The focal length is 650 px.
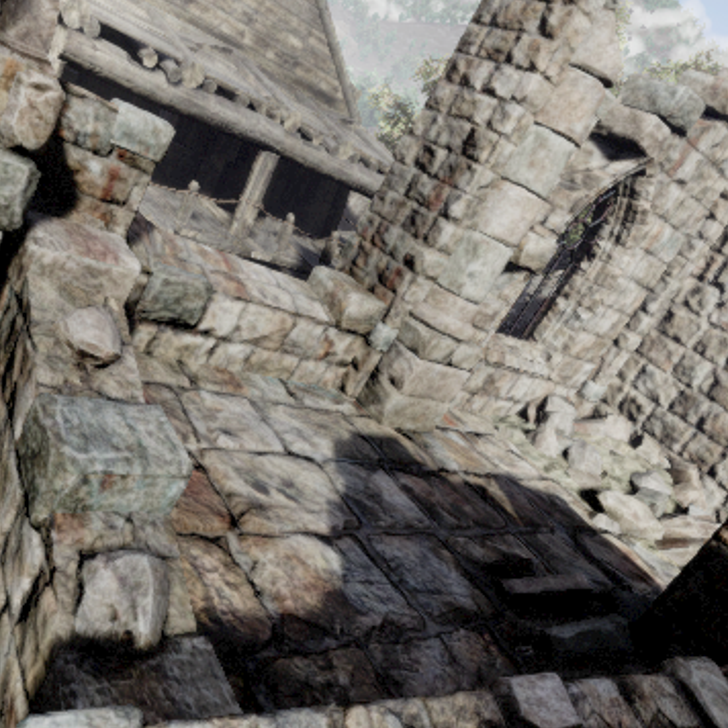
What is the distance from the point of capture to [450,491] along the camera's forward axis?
7.12 m

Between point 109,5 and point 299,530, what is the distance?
9778 mm

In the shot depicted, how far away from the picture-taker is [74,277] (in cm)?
410

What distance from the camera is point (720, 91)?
9.58 meters

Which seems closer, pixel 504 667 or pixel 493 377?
pixel 504 667

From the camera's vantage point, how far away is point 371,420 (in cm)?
776

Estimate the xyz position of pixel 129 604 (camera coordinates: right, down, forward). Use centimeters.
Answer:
(-104, 105, 278)

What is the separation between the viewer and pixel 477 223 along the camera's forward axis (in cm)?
743

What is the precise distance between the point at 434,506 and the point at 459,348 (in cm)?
201

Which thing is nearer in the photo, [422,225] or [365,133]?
[422,225]

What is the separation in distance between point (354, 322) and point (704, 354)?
6.22 m

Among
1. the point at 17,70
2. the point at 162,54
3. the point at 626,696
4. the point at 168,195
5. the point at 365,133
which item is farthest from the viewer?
the point at 365,133

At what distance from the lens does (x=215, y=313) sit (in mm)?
6396

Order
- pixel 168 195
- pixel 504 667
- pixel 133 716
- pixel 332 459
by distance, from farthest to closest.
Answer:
pixel 168 195, pixel 332 459, pixel 504 667, pixel 133 716

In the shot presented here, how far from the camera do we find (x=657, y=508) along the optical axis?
9162mm

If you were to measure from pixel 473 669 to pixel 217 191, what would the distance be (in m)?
12.7

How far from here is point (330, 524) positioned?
17.2ft

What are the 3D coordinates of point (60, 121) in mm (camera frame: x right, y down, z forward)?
(-2169, -1733, 4350)

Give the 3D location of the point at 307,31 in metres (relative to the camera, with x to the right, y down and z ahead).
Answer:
(-1.33, -7.48, 14.49)

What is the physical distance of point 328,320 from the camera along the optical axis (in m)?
7.37

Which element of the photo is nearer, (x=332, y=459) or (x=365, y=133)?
(x=332, y=459)

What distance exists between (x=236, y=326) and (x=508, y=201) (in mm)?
3229

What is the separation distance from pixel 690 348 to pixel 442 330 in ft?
17.6
